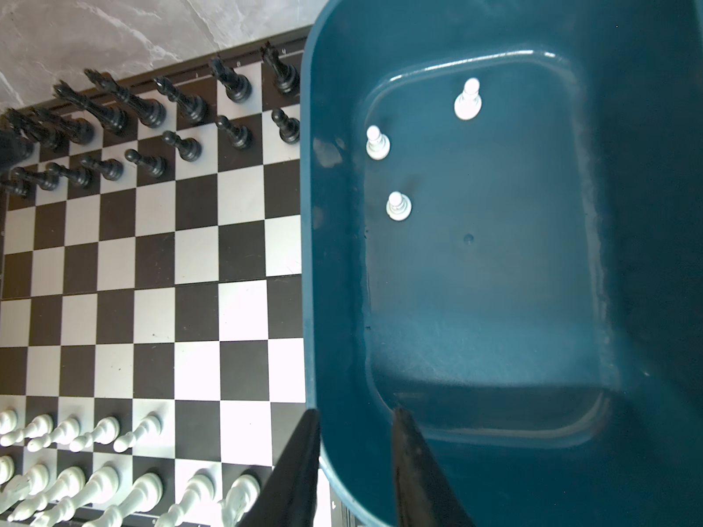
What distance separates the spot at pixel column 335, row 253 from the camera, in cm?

about 16.4 centimetres

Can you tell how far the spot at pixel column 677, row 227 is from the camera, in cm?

about 12.0 centimetres

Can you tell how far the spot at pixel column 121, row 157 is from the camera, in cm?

about 23.2 centimetres

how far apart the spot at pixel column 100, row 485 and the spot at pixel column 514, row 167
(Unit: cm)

about 33.0 centimetres

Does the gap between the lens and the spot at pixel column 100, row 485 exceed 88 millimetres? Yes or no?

yes

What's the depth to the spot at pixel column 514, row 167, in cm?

about 17.6 centimetres

